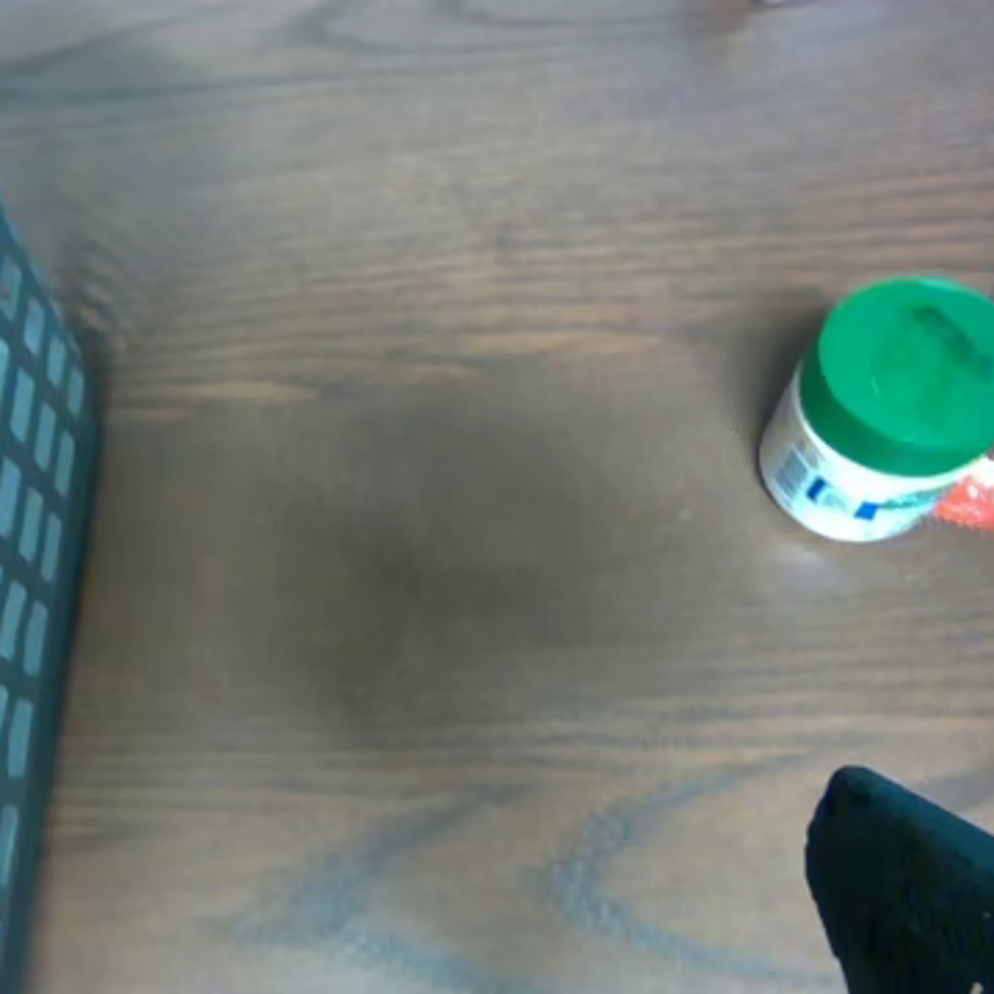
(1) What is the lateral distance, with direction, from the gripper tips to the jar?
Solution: right 17.5 centimetres
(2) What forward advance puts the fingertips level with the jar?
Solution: 20.4 centimetres
